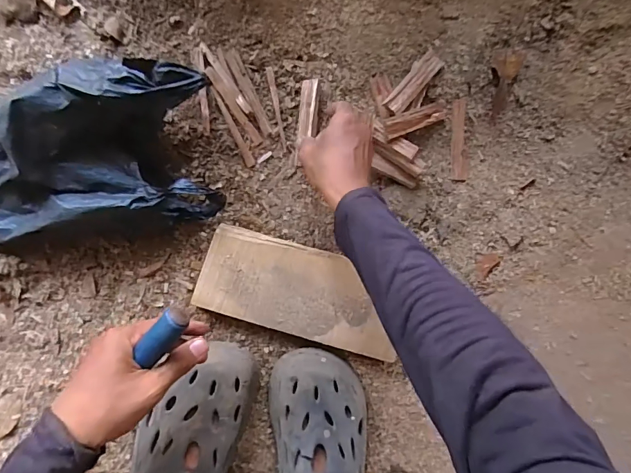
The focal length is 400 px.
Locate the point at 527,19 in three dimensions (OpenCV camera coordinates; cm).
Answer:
(32.0, -32.8, 60.8)

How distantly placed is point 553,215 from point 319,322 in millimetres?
395

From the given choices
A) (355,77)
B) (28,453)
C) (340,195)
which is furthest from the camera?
(355,77)

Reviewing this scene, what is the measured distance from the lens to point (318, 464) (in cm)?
46.3

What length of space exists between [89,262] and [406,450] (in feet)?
1.607

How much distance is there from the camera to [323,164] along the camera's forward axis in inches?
17.04

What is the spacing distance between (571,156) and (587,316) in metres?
0.242

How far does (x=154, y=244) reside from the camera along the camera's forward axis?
50.7cm

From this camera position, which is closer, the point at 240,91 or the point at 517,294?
the point at 240,91

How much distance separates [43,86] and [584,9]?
0.742 m

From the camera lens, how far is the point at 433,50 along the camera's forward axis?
572 mm

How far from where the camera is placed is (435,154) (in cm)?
57.7

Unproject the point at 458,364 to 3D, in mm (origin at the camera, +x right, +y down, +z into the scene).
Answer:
(110, 98, 307)

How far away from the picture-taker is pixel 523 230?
59.4 cm

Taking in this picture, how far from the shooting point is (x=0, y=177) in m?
0.432

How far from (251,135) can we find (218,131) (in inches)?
1.68

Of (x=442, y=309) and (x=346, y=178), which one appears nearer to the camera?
(x=442, y=309)

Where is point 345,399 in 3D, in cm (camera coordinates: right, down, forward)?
(3.8, 20.4, 49.8)

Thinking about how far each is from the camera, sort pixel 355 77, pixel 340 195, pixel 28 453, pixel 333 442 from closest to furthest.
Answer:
pixel 28 453 → pixel 340 195 → pixel 333 442 → pixel 355 77

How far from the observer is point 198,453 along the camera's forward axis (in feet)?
1.460

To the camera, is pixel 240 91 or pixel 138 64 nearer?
pixel 138 64

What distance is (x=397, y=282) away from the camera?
355mm

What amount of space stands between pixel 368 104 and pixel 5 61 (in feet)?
1.489
